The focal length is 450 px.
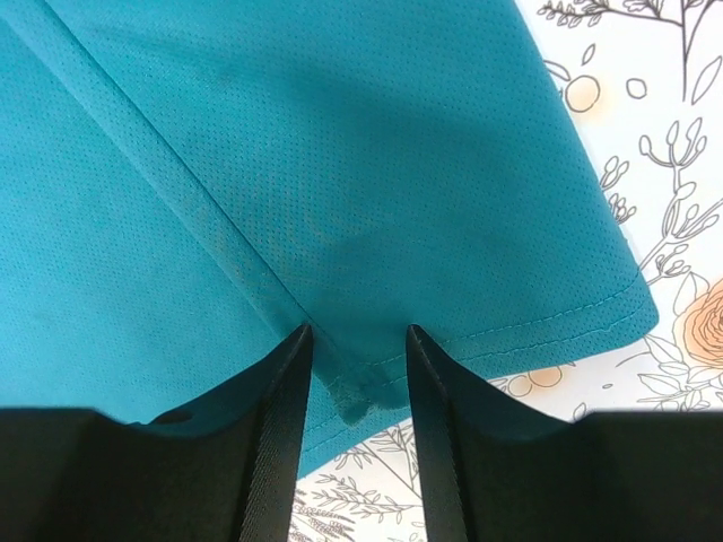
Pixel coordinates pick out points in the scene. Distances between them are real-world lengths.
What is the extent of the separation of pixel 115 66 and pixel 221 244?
5.9 centimetres

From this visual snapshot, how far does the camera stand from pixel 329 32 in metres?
0.114

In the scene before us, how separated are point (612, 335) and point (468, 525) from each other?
0.108 m

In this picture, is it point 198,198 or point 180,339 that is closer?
point 198,198

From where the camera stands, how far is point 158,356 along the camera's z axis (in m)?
0.168

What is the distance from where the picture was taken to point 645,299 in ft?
0.462

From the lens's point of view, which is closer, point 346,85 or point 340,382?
point 346,85

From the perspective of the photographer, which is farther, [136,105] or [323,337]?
[323,337]

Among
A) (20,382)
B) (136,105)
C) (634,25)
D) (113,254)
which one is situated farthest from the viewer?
(20,382)

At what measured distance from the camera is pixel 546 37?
0.366 feet

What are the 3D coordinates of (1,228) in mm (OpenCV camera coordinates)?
(-119, -16, 145)

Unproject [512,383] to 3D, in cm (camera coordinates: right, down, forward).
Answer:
(5.5, 3.9, 16.2)

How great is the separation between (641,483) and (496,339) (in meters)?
0.126

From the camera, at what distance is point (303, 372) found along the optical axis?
12.3 centimetres

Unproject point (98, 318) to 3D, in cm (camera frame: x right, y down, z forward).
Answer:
(-9.7, 1.6, 16.2)

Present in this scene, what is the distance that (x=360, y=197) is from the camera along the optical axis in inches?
5.35

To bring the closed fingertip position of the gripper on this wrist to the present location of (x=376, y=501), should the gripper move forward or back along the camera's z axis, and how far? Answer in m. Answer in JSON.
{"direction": "forward", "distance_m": 0.046}

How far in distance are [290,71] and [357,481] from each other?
16.1cm

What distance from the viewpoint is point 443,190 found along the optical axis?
0.435 feet

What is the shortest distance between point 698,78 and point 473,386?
0.331ft

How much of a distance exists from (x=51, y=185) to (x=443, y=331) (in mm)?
136

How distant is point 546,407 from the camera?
0.166 m

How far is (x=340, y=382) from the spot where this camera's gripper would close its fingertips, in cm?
2.7

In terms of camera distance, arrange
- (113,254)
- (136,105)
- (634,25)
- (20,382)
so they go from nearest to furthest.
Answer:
(634,25) < (136,105) < (113,254) < (20,382)

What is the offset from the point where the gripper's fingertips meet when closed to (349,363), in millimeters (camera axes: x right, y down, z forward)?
(-3, 13, 14)

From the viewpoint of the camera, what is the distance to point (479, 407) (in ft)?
0.262

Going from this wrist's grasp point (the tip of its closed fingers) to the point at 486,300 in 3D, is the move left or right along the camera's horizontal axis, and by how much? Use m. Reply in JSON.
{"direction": "right", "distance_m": 0.043}
